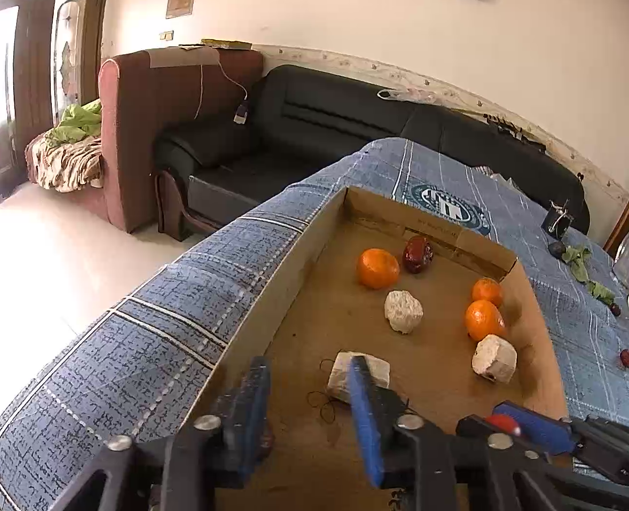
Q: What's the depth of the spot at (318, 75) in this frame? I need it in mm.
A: Estimated at 1392 millimeters.
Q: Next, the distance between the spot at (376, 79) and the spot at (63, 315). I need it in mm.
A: I'd say 1885 millimeters.
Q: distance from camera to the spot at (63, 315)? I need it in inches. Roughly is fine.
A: I'd estimate 36 inches.
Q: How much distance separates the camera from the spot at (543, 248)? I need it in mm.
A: The spot at (543, 248) sits about 416 millimeters away.
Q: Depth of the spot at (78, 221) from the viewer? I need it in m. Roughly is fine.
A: Somewhere near 1.36 meters.
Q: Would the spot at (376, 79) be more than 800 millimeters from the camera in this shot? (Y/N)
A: Y
